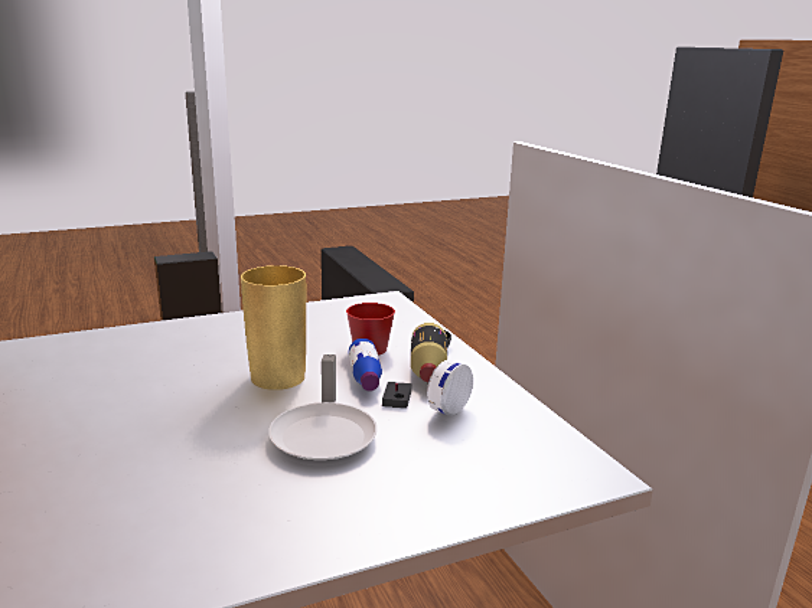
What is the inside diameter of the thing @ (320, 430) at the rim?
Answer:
About 153 millimeters
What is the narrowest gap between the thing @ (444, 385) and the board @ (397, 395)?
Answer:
About 39 millimeters
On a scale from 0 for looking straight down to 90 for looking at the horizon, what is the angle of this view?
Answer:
About 69°
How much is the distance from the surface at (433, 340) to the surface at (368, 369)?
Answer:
About 132 millimeters
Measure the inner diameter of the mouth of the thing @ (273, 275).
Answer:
About 101 millimeters
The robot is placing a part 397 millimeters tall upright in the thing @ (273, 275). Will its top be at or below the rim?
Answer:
No
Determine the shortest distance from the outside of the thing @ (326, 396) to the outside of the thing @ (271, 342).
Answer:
About 63 millimeters
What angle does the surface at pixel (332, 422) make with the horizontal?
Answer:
About 1°
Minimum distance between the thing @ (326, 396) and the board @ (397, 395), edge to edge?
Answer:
About 77 millimeters
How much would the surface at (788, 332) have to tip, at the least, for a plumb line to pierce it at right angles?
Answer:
About 90°
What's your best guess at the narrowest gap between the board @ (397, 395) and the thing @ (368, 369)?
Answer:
About 12 millimeters
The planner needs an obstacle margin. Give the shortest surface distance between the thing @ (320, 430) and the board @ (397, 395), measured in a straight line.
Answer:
About 53 millimeters
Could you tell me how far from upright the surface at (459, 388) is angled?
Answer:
About 0°
